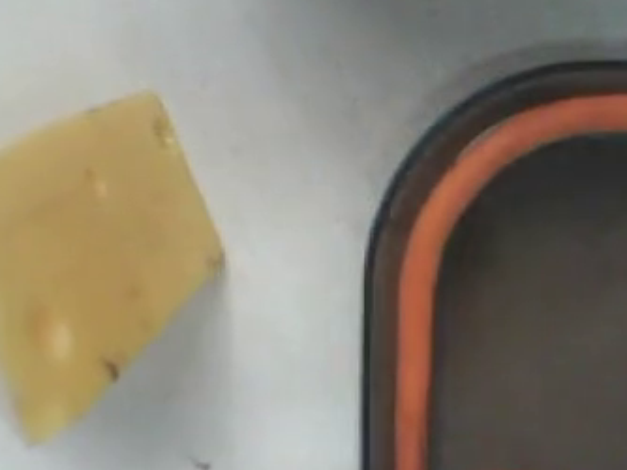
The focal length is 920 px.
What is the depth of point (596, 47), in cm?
17.7
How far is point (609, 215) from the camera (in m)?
0.182
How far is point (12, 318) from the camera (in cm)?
11.5
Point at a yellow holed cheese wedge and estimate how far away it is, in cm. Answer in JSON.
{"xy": [68, 241], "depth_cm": 13.0}
